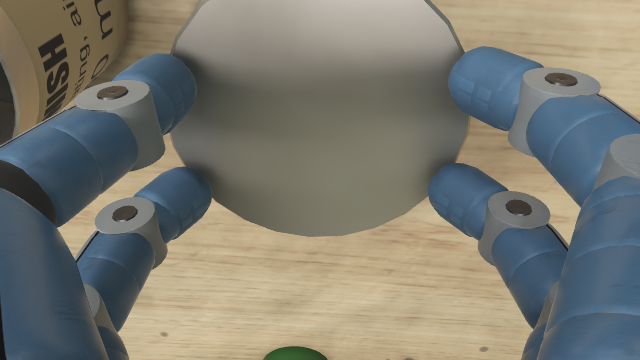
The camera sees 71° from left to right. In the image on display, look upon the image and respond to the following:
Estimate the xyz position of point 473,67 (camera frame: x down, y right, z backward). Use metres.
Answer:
(-0.028, 0.039, -0.114)

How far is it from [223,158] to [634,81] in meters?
0.230

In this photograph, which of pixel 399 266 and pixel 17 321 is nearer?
pixel 17 321

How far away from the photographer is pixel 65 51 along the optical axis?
0.573 feet

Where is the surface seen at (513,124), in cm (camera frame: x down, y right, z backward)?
(-1.3, 4.6, -10.8)

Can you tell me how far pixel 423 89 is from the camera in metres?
0.131

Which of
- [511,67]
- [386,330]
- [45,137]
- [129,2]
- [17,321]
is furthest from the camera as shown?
[386,330]

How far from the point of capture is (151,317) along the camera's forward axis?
1.221ft

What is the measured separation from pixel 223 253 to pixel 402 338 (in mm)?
169

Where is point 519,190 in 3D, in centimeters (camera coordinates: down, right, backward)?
(0.7, 12.8, -29.0)

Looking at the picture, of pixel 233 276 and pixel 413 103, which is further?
pixel 233 276

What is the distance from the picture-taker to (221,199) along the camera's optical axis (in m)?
0.155

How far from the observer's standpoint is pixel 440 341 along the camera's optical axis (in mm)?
382

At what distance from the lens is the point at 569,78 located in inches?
3.97

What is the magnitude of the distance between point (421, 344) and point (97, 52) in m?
0.327

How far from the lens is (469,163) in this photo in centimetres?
27.9

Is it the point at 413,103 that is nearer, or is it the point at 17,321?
the point at 17,321

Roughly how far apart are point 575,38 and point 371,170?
15.9 centimetres

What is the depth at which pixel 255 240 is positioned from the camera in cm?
32.0

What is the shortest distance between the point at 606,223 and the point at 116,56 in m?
0.243

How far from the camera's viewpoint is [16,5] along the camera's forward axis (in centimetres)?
15.1

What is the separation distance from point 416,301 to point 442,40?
0.884 ft

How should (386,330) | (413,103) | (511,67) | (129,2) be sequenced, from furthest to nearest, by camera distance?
(386,330)
(129,2)
(413,103)
(511,67)
